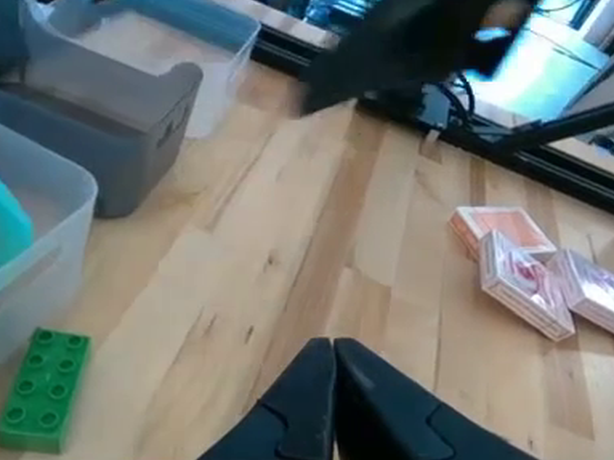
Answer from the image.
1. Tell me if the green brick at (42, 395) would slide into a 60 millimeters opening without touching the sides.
yes
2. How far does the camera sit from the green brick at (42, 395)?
about 27.1 centimeters
